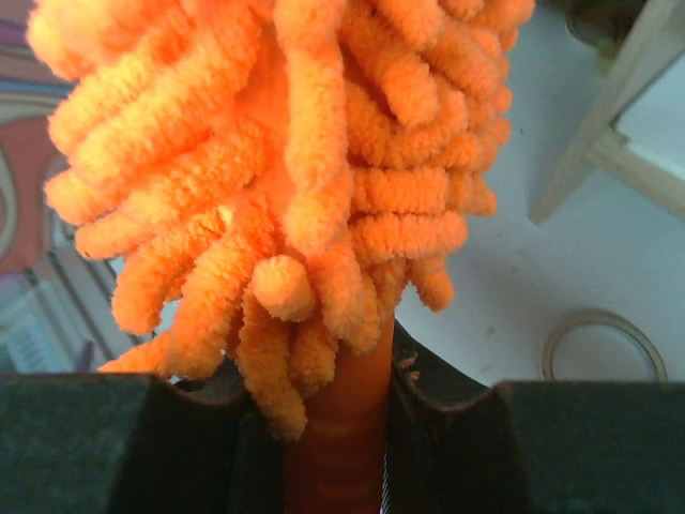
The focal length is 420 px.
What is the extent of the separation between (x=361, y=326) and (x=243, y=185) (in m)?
0.031

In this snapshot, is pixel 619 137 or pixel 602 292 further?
pixel 602 292

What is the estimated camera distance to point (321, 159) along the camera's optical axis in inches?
2.40

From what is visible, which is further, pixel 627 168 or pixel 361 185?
pixel 627 168

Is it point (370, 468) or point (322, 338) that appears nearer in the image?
point (322, 338)

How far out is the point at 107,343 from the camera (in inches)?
16.87

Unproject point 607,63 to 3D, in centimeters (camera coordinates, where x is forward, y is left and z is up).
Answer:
(43.3, -27.5, 20.4)

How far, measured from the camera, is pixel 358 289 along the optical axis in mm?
70

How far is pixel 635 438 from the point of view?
0.106ft

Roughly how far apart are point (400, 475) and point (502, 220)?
36.6 centimetres

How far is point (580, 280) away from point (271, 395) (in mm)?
377

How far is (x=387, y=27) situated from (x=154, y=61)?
0.036 meters

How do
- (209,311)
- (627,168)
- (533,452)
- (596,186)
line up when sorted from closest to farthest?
(533,452), (209,311), (627,168), (596,186)

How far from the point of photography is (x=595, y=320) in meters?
0.357

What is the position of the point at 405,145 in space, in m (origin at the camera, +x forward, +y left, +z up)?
(0.072, -0.011, 0.020)

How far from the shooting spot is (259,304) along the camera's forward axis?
0.071 m

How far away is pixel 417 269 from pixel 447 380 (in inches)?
0.92

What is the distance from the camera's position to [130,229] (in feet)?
0.226

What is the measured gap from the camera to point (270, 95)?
6.4 cm

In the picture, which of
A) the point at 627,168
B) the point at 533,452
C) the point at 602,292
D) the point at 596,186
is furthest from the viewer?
the point at 596,186

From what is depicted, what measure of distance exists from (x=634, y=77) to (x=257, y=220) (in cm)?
26.7

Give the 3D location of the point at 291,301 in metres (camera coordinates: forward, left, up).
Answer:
(0.065, 0.008, -0.006)

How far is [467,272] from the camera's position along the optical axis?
393 mm
